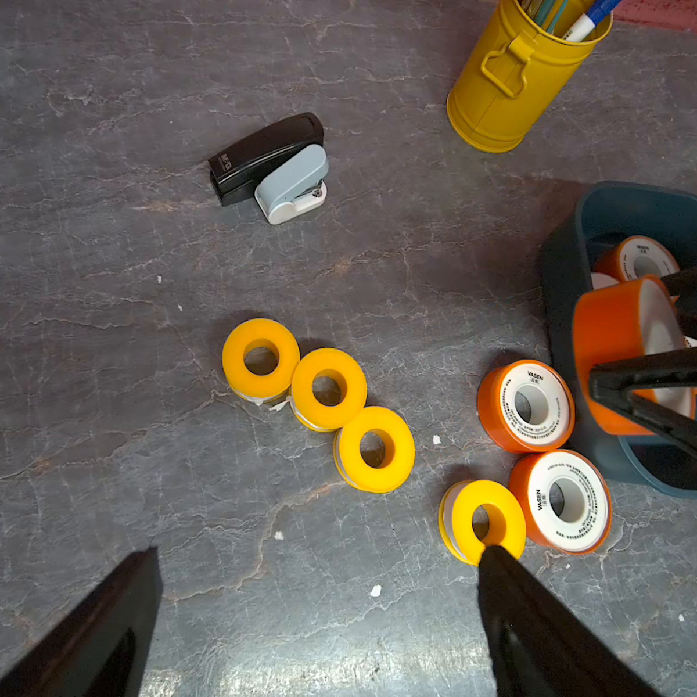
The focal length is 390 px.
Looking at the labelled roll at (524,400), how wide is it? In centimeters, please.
7.8
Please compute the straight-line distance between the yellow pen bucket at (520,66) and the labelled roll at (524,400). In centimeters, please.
26.7
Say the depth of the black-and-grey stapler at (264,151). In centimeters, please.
32.3
